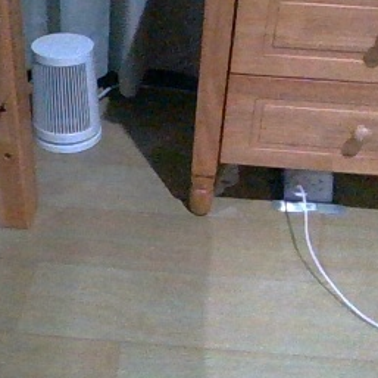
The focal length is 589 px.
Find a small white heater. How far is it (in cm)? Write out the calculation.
Position in the image: (65, 92)
Edge pixels: (64, 32), (68, 151)
Span in pixels = √((68 − 64)² + (151 − 32)²) = 119 px
True span ≈ 20.7 cm
Distance from the camera = focal length × true span / span in pixels = 589 × 20.7 / 119 = 102.5 cm
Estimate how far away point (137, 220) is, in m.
0.912
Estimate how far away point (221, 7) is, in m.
0.744
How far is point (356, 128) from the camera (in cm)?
81.1
